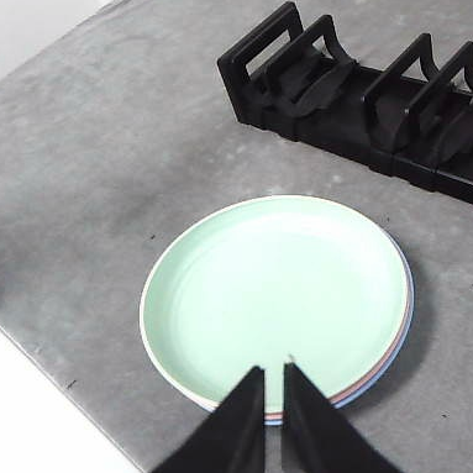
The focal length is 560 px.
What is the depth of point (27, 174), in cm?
67.4
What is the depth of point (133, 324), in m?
0.48
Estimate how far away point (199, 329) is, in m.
0.45
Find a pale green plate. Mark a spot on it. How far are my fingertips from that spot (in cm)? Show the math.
Where the fingertips would meet: pixel (276, 384), depth ≈ 12.3 cm
Pale green plate: pixel (274, 282), depth ≈ 46.2 cm
Forward = object depth - fingertip depth = 46.2 - 12.3 = 33.9 cm
Right of the fingertips ≈ 0.2 cm
Down from the fingertips ≈ -0.3 cm
Straight-line distance = sqrt(forward^2 + right^2 + down^2) = sqrt(33.9^2 + 0.2^2 + (-0.3)^2) = 33.9 cm
